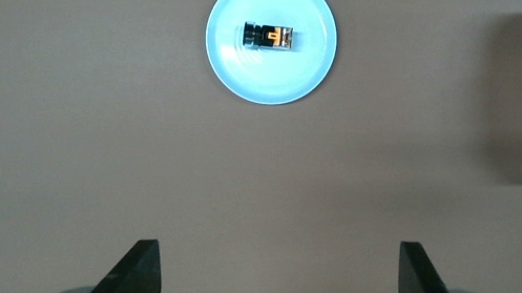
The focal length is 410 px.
<question>how much do we shift the wrist sideways to center the fingers on the blue plate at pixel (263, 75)</question>
<answer>Left 5.1 cm.</answer>
<question>How far away along the pointing direction is the blue plate from the gripper fingertips?</question>
<answer>Approximately 43.8 cm.</answer>
<question>image from the wrist: is it up or down to get on the blue plate</question>
<answer>Up.</answer>
